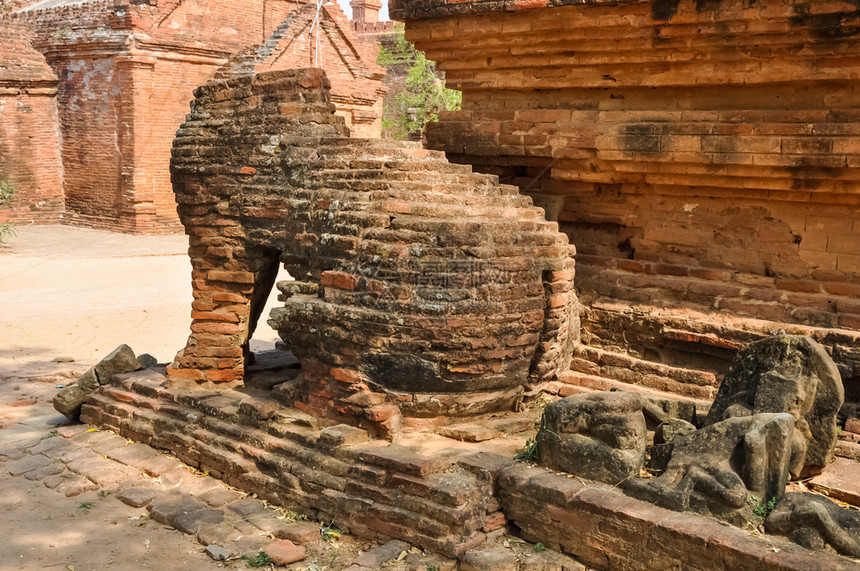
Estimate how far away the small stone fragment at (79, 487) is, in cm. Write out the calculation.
Opposite edges: (56, 490), (93, 482)
True size ≈ 26.4 cm
Apparent size = √((93 − 56)² + (490 − 482)²) = 38 px
Focal length ≈ 840 px
Distance from the camera = focal length × true size ÷ apparent size = 840 × 26.4 ÷ 38 = 583.6 cm
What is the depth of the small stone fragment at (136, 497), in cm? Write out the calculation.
Opposite edges: (115, 496), (156, 496)
True size ≈ 27.5 cm
Apparent size = 156 − 115 = 41 px
Distance from the camera = focal length × true size ÷ apparent size = 840 × 27.5 ÷ 41 = 563.4 cm
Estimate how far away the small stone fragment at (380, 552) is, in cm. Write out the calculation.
Opposite edges: (353, 567), (405, 542)
True size ≈ 31.6 cm
Apparent size = √((405 − 353)² + (567 − 542)²) = 58 px
Distance from the camera = focal length × true size ÷ apparent size = 840 × 31.6 ÷ 58 = 457.7 cm
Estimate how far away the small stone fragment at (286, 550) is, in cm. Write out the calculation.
Opposite edges: (268, 556), (304, 546)
True size ≈ 21.1 cm
Apparent size = √((304 − 268)² + (556 − 546)²) = 37 px
Distance from the camera = focal length × true size ÷ apparent size = 840 × 21.1 ÷ 37 = 479.0 cm
